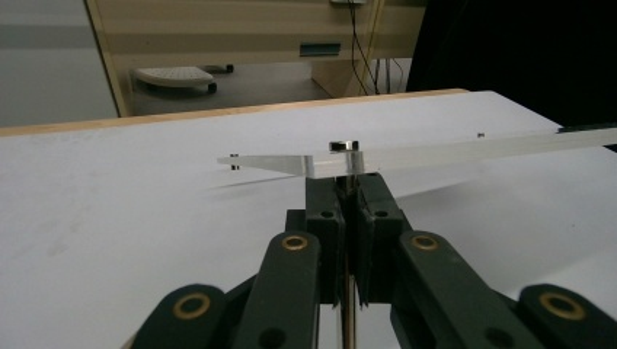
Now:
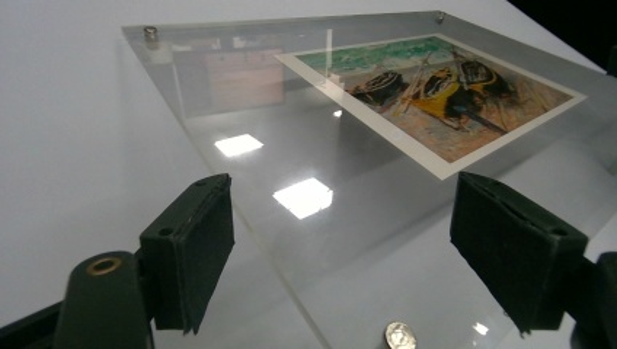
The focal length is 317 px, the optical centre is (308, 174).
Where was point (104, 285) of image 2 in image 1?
on the gripper
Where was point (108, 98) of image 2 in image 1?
[218, 241]
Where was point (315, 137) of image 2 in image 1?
hidden
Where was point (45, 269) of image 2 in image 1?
out of view
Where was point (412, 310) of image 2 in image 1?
out of view
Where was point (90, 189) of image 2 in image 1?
hidden
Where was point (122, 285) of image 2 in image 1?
on the gripper
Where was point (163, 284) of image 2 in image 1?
on the gripper
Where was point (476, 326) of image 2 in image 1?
out of view
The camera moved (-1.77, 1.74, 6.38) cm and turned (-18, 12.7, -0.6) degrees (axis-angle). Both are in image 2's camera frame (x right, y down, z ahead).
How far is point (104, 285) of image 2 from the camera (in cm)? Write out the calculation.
In image 1: it moves with the camera, so can't triangulate
Depth ≈ 5.5 cm
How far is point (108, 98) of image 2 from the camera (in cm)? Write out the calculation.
In image 1: (218, 241)
Lens distortion: small
With the camera's turn undone = (218, 241) rotated by (18, -12.7, 0.6) degrees = (137, 140)
Disparity in y = 140 - 98 = 42 px
Pixels from centre = 140 - 174 = -34 px
Depth = (focal length · move down - pixels from centre · move ahead) / disparity = (317 · 1.74 - (-34) · 6.38) / 42 = (551.58 - (-216.92)) / 42 = 768.5 / 42 = 18.3 cm
